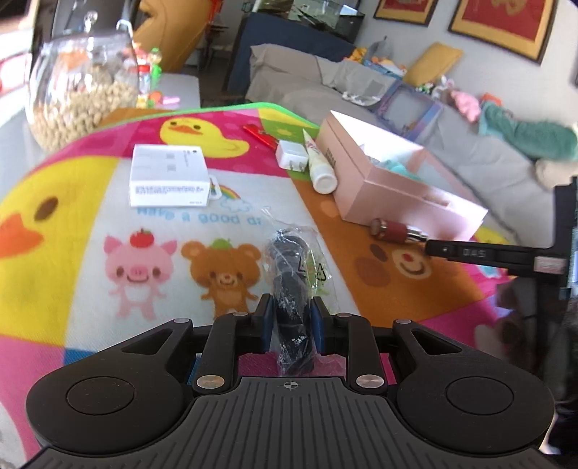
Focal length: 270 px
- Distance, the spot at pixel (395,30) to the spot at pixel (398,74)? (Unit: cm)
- 60.1 cm
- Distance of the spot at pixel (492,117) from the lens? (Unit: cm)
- 81.8 cm
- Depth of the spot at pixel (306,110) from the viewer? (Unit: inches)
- 41.6 in
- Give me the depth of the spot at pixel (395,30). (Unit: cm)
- 152.3 cm
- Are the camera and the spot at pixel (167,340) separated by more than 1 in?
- yes
